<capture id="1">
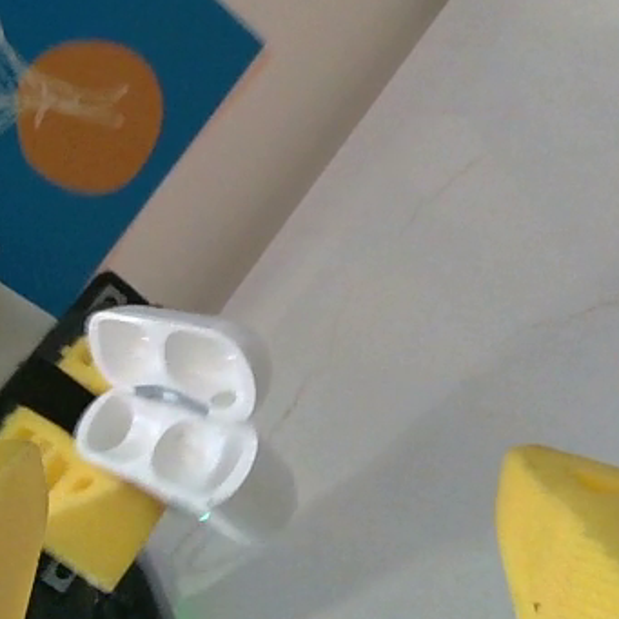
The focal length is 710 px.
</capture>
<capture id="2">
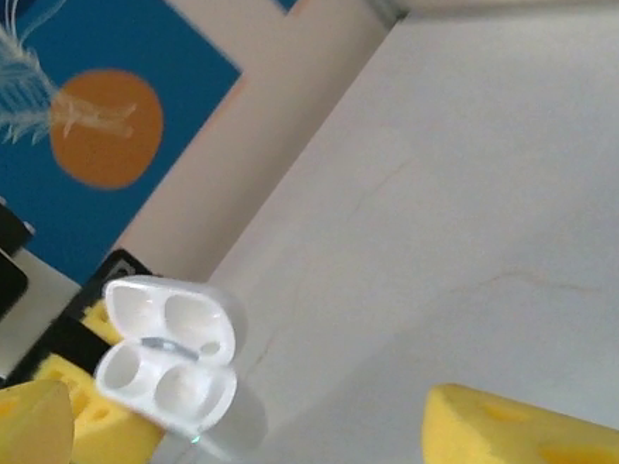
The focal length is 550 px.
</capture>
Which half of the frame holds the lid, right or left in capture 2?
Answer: left
